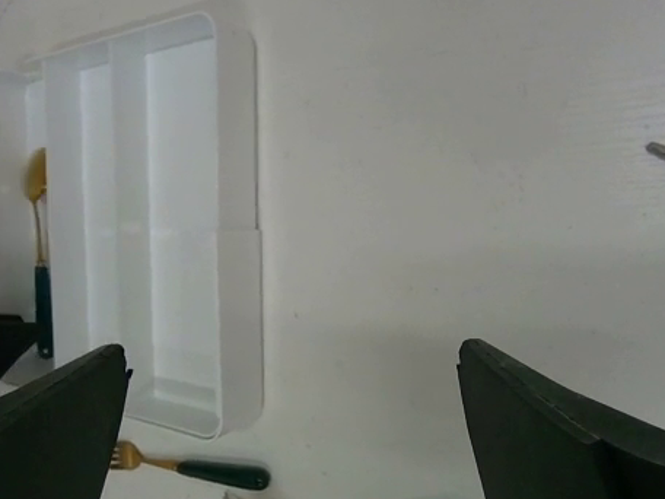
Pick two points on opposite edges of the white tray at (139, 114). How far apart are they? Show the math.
Real size ≈ 26.8 cm
Edges: (119, 33), (130, 414)
Size in pixels = sqrt((130 - 119)^2 + (414 - 33)^2) = 381 px
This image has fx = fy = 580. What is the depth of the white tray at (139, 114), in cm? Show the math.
Depth = focal length * real size / size in pixels = 580 * 26.8 / 381 = 40.8 cm
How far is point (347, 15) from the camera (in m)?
0.33
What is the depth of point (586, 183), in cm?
27.1
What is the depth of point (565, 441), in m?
0.09
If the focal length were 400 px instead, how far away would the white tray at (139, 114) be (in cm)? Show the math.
Depth = focal length * real size / size in pixels = 400 * 26.8 / 381 = 28.1 cm
